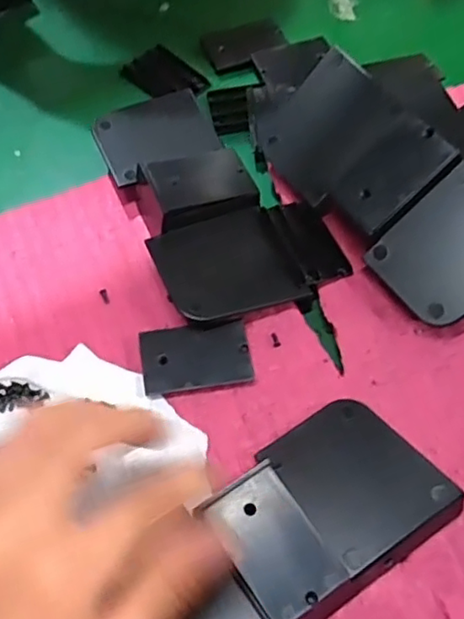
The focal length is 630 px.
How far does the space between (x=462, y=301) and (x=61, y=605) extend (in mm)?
237

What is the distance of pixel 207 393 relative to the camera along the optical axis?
319 millimetres

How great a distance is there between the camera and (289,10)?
0.49 metres

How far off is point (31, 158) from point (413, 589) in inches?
13.22

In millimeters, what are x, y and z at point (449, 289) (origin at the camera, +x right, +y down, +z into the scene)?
(110, -10, 324)

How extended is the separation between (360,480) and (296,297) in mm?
104

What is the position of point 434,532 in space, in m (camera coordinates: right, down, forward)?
(0.091, 0.100, 0.277)

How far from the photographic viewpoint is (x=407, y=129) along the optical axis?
1.111ft

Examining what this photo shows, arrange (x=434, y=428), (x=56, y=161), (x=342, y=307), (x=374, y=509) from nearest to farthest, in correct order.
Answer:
(x=374, y=509)
(x=434, y=428)
(x=342, y=307)
(x=56, y=161)

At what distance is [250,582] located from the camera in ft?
0.81

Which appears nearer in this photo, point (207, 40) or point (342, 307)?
point (342, 307)

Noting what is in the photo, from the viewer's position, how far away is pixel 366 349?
1.082 ft

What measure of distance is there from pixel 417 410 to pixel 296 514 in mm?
92

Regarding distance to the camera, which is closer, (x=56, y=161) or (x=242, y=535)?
(x=242, y=535)

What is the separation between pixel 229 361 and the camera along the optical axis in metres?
0.32

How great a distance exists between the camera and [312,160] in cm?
36.8

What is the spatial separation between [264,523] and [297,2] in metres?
0.40

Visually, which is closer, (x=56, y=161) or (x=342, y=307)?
(x=342, y=307)

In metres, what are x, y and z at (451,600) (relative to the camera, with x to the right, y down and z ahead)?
(0.095, 0.126, 0.265)

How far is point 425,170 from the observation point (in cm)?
32.9

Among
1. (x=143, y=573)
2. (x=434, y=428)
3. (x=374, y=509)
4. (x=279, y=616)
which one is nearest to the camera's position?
(x=143, y=573)

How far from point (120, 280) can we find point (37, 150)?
0.408 ft

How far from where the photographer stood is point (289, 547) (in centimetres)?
25.3
